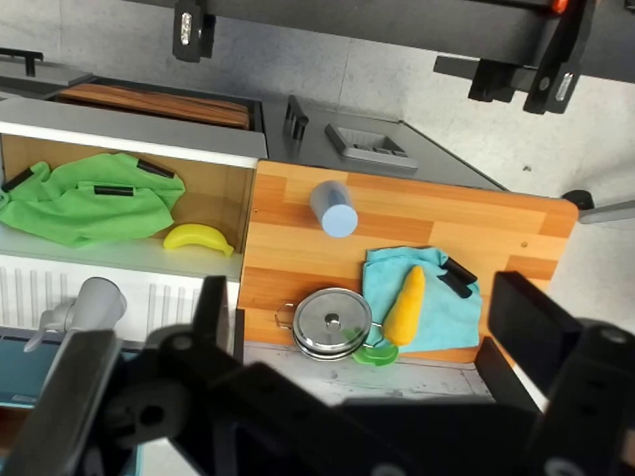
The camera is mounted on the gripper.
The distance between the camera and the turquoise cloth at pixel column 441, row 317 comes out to 62 centimeters.
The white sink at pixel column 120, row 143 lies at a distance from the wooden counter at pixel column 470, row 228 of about 43 centimeters.
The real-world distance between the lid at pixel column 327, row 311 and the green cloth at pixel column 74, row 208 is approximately 36 centimeters.
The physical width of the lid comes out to 10 centimeters.
